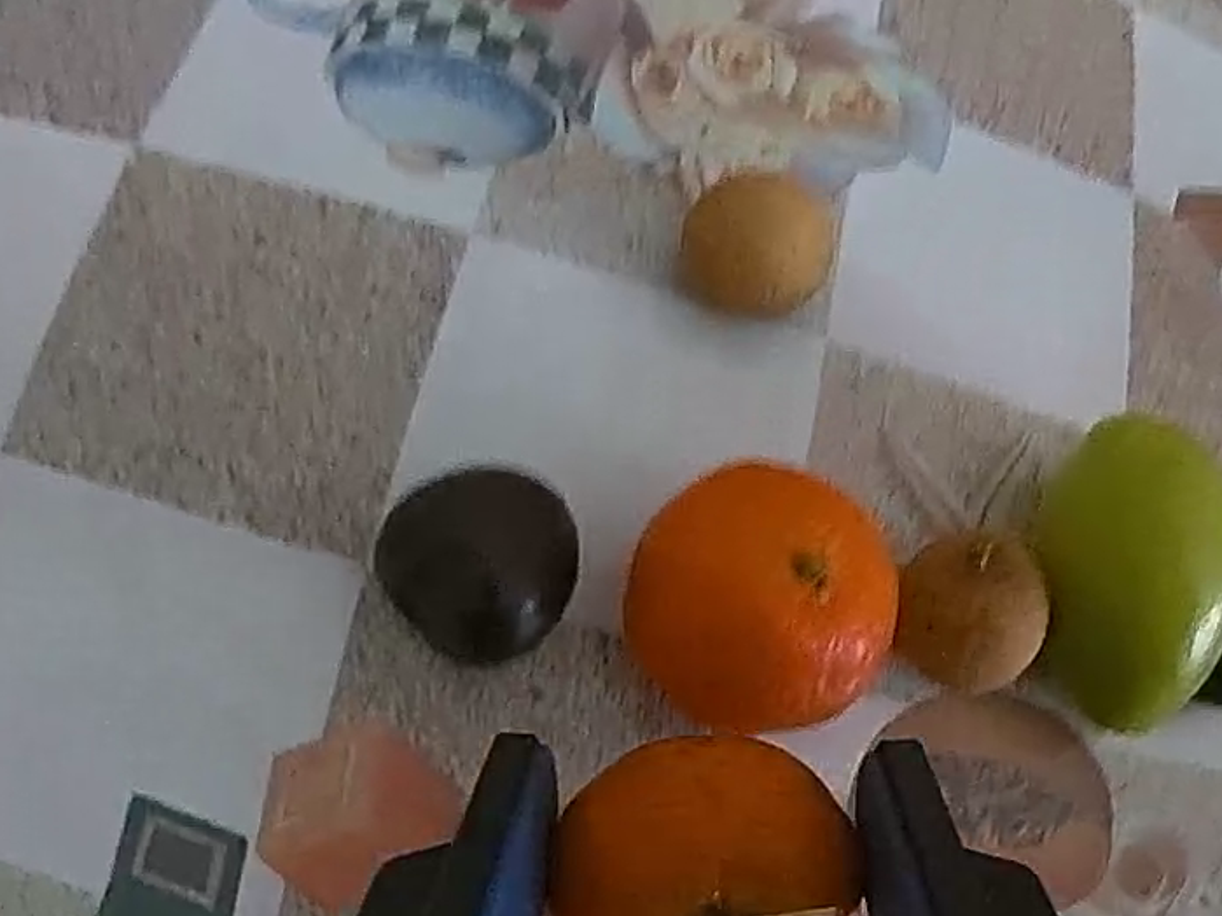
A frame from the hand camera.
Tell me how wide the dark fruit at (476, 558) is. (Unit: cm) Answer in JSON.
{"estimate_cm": 2.8}
